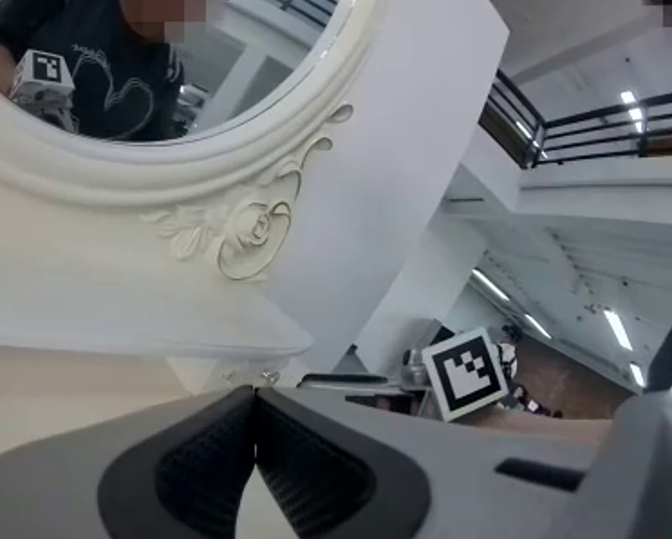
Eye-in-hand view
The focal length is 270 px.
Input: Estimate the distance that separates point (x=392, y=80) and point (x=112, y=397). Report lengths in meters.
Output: About 0.84 meters
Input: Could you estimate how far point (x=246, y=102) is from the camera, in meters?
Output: About 2.09 meters
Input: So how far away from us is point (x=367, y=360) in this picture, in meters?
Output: About 3.99 meters
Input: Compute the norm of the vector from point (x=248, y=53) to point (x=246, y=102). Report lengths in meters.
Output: About 0.50 meters
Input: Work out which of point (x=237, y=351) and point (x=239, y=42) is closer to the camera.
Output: Point (x=237, y=351)
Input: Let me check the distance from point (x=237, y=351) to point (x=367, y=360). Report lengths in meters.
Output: About 3.98 meters
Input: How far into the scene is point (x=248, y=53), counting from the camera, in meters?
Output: About 1.99 meters
